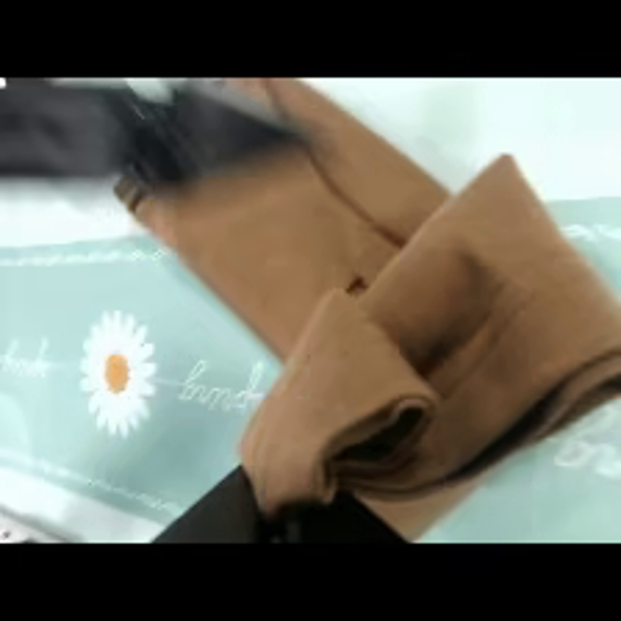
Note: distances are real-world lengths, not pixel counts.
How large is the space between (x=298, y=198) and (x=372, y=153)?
0.210 ft

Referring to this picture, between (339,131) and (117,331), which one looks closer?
(339,131)

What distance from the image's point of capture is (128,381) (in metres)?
0.616

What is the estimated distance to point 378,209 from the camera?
1.378ft

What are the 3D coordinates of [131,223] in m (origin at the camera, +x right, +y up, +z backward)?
(-0.131, 0.116, -0.603)

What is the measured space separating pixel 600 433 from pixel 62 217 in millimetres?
556

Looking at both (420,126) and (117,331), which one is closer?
(420,126)

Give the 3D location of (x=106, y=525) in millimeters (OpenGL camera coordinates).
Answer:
(-164, -182, -641)

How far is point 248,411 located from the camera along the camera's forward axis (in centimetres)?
51.4

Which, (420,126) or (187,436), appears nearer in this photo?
(420,126)

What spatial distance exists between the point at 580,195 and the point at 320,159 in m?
0.176

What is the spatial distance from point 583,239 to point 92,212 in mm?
467

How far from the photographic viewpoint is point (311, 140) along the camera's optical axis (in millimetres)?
454

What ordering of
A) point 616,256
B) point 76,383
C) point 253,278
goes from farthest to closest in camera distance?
point 76,383 > point 253,278 > point 616,256

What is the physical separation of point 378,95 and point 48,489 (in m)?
0.542

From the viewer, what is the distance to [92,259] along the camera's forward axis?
2.124 feet

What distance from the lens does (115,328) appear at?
62.8 cm

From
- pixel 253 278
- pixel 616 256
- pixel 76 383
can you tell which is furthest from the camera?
pixel 76 383

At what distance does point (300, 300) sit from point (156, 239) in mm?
192

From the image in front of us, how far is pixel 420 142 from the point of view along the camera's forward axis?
0.406 m

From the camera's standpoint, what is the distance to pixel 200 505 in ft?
0.485

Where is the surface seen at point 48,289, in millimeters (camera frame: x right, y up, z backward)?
(-245, 61, -705)

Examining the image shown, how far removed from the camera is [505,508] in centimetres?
37.7
